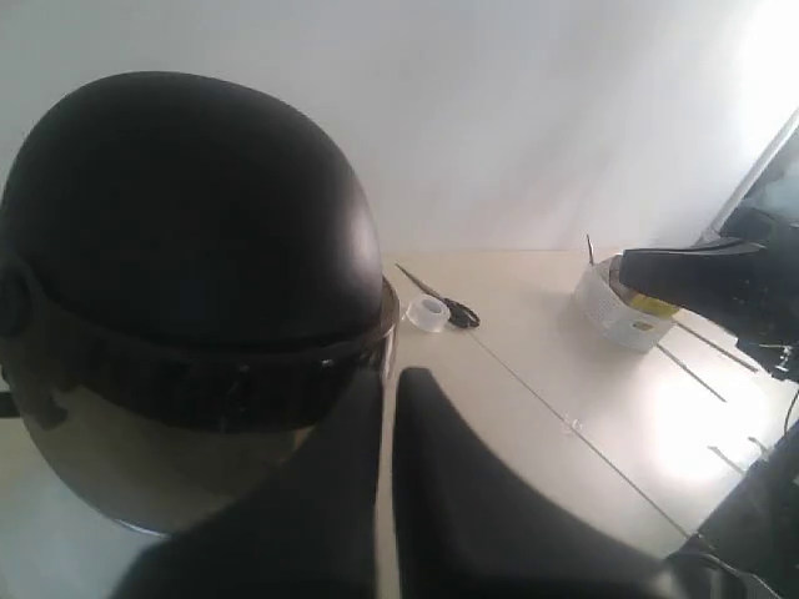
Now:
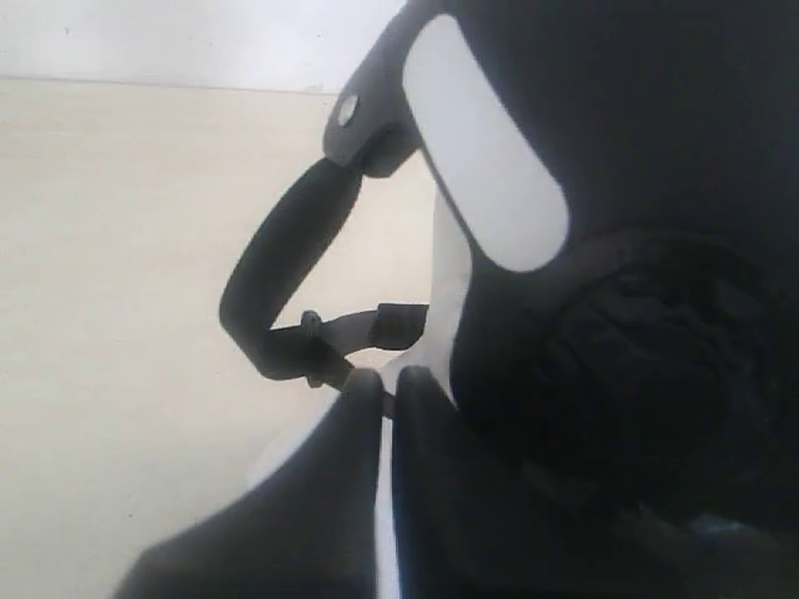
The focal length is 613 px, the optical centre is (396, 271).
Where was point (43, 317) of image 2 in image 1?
out of view
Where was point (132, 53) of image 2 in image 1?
out of view
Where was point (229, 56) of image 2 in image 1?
out of view
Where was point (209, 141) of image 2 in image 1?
out of view
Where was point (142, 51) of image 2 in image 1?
out of view
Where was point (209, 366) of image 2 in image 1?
out of view
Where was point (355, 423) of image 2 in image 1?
on the gripper
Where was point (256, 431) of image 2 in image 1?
out of view
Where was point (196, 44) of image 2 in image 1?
out of view
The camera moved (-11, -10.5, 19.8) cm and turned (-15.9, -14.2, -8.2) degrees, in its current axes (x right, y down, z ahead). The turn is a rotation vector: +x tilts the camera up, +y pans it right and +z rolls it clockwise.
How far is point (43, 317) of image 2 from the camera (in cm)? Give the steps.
Same point in image 1: out of view, so can't triangulate
Estimated depth ~ 39.9 cm
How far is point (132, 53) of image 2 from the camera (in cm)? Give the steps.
Same point in image 1: out of view, so can't triangulate
Estimated depth ~ 53.1 cm
